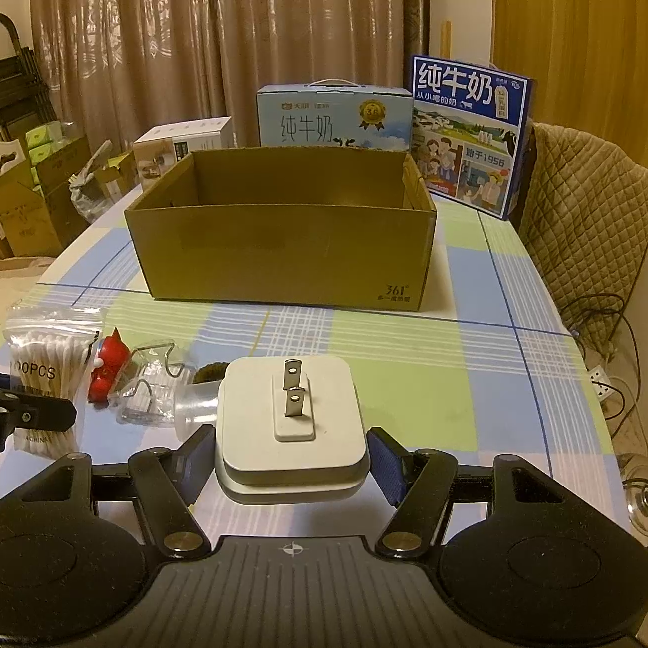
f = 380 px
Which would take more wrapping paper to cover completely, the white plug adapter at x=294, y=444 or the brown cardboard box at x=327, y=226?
The brown cardboard box.
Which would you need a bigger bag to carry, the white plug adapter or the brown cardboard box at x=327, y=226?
The brown cardboard box.
